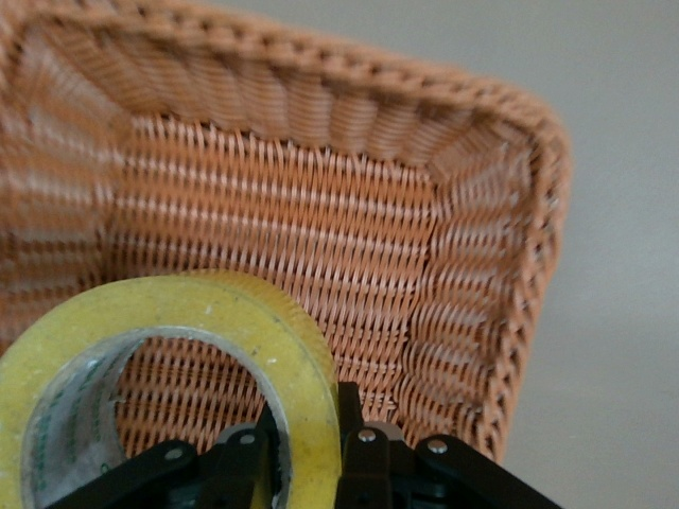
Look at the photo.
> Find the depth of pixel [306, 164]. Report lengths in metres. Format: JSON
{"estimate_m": 0.222}
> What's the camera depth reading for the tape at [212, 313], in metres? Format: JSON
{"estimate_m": 0.112}
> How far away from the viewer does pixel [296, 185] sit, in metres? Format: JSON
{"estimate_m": 0.220}
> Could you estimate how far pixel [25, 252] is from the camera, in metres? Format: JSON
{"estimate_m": 0.180}
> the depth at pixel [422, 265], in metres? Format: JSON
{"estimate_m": 0.231}
